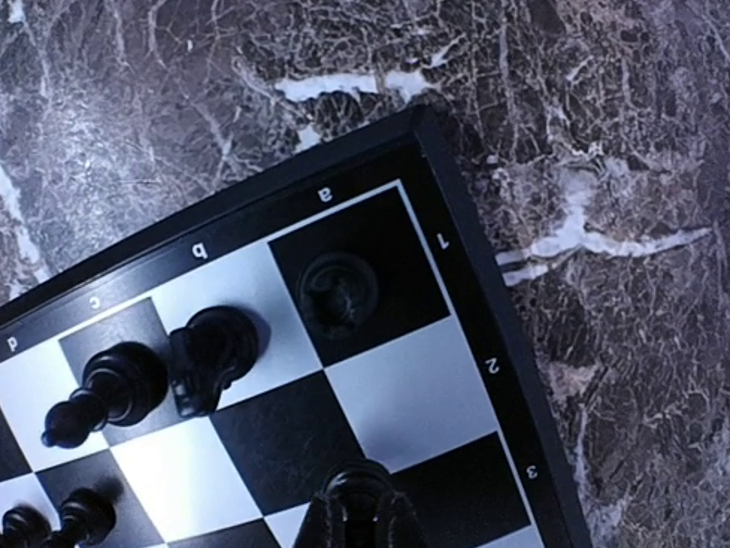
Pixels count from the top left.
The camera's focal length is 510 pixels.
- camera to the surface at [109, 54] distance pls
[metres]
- The surface at [109, 54] lies at roughly 0.125m from the camera.
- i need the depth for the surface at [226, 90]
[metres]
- Seen from the camera, the surface at [226, 90] lies at a depth of 0.126m.
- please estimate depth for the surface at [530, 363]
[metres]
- As far as I can tell, the surface at [530, 363] is 0.117m from the camera.
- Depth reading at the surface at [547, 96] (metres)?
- The depth of the surface at [547, 96] is 0.125m.
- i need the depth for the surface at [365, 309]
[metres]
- Measured from the camera, the surface at [365, 309] is 0.111m away.
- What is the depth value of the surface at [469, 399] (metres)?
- The camera sees the surface at [469, 399] at a depth of 0.117m.
